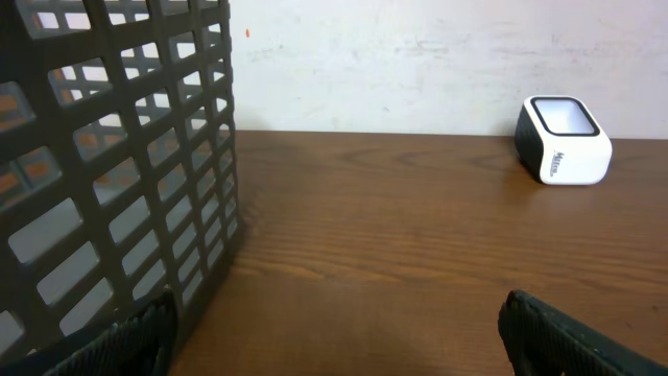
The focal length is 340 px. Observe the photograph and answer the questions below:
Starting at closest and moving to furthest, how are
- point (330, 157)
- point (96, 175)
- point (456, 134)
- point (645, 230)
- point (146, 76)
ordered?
point (96, 175), point (146, 76), point (645, 230), point (330, 157), point (456, 134)

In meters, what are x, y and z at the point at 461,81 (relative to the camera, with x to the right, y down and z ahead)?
(0.198, -0.168, 0.533)

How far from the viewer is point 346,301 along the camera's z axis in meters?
0.303

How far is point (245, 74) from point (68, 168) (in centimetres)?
44.6

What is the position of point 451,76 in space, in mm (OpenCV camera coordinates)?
(180, -175, 529)

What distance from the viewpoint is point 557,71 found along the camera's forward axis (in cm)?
52.1

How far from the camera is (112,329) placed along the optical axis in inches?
2.85

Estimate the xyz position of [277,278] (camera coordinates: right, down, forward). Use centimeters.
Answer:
(-5.7, 8.6, 32.6)

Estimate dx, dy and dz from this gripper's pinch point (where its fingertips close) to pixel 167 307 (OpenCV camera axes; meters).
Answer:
(-0.047, 0.000, 0.001)

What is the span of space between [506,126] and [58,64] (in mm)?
598

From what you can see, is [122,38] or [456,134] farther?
[456,134]

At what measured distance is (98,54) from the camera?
136 mm

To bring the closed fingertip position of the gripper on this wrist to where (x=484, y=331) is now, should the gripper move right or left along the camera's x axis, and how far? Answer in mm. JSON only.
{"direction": "right", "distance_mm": 122}

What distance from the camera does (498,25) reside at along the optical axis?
0.487 meters

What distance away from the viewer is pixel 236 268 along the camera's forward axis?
1.106 feet

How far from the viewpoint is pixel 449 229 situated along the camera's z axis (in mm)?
384

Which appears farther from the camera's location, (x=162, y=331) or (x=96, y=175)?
(x=96, y=175)

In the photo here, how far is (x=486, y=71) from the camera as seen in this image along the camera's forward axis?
52.3 centimetres

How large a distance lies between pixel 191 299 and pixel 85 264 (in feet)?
0.375

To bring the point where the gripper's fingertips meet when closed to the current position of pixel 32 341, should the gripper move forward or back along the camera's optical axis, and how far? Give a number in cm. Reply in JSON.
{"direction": "forward", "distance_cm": 3.3}

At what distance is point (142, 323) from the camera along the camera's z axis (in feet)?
0.272

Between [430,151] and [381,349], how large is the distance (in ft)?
1.158

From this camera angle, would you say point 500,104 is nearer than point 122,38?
No

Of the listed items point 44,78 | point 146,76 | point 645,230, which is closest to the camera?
point 44,78

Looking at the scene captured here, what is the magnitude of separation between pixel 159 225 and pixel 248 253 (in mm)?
168

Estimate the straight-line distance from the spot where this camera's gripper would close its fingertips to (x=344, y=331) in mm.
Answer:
201

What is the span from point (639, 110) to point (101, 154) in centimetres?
73.6
